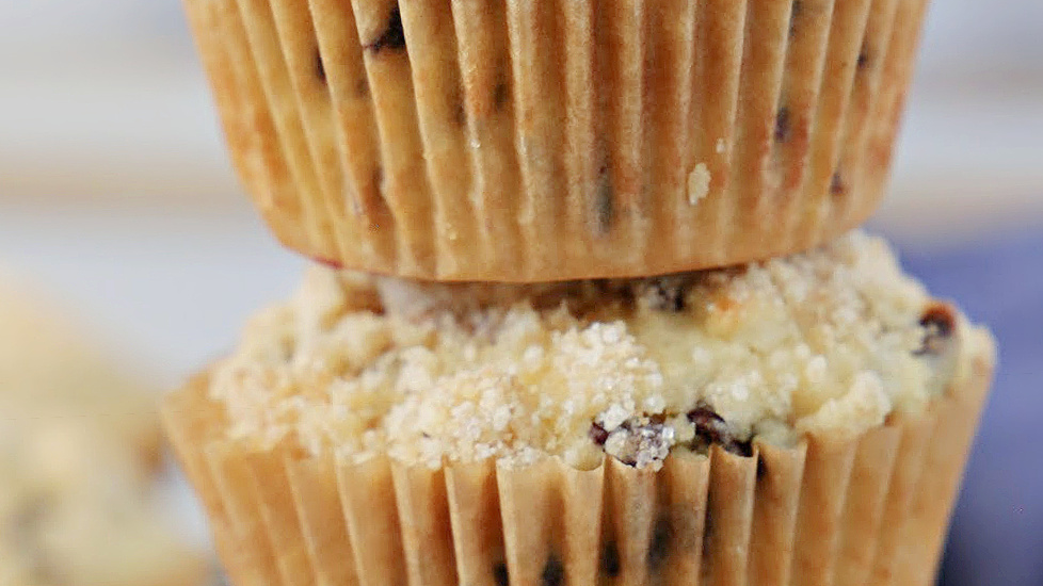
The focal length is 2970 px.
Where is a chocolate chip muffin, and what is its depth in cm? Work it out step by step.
Position in the image: (587, 517)
Endpoints: (220, 549), (955, 485)
Span in pixels = √((955 - 220)² + (549 - 485)²) = 738 px
Physical span ≈ 6.7 cm
Depth = focal length · physical span / span in pixels = 2970 · 6.7 / 738 = 27.0 cm
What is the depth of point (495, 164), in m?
0.256
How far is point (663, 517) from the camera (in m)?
0.261
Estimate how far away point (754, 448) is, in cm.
26.2
